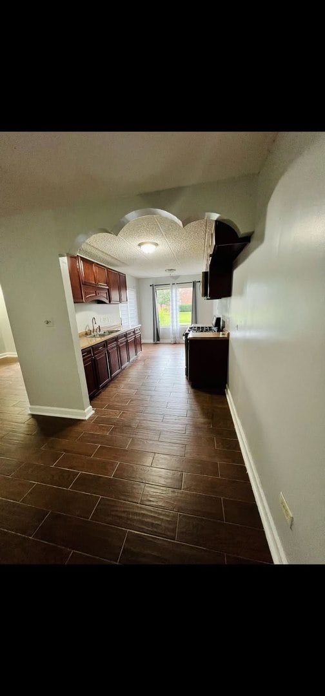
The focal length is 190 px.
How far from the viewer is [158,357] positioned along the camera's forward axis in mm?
4770

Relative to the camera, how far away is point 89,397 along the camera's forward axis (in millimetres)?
2678

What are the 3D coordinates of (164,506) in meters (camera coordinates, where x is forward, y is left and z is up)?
(1.29, -0.02, -1.08)

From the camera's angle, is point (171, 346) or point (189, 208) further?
point (171, 346)

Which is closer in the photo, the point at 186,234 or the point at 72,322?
the point at 72,322

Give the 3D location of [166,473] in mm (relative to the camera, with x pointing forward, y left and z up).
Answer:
(1539, -34, -1015)

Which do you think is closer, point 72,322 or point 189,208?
point 189,208

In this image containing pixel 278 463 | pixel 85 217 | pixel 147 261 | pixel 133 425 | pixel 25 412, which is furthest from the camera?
pixel 147 261

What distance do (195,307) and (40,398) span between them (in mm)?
4760

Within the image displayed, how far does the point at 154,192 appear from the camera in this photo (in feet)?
5.23

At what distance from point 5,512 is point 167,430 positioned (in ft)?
4.56

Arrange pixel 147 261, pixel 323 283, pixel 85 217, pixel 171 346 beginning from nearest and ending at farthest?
pixel 323 283, pixel 85 217, pixel 147 261, pixel 171 346

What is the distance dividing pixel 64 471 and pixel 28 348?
151 cm

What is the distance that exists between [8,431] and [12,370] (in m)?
2.78

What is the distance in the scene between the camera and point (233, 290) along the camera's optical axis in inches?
94.6

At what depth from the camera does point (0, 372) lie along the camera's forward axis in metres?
4.25

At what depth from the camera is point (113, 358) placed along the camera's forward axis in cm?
346

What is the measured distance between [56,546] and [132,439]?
0.91 meters

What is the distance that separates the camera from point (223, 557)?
1011 mm

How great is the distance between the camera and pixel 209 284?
2814 millimetres

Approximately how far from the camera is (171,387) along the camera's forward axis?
307 cm

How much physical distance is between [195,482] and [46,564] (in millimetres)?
987

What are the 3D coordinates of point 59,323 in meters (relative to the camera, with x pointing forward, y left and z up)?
(2.17, 1.18, 0.28)
